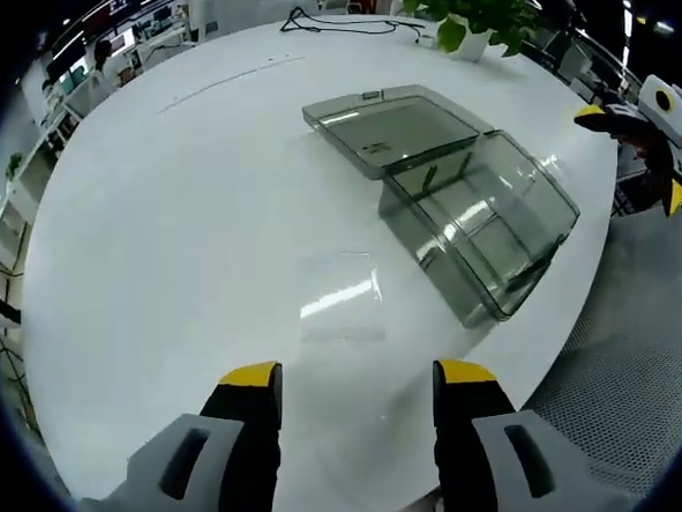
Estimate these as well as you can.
> Could you tell me how far apart pixel <508, 146> and the box at <477, 216> really are?
My estimate is 0.089 meters.
> Figure out whether pixel <419, 447> or pixel <508, 146> is nearer the camera.
Pixel <419, 447>, I think.
> How much distance lies between pixel <230, 73> and pixel <419, 447>, point to point?
Roughly 0.570 meters in a straight line.
> Out of pixel <230, 73> and the box at <477, 216>, which is closer in?
That would be the box at <477, 216>.
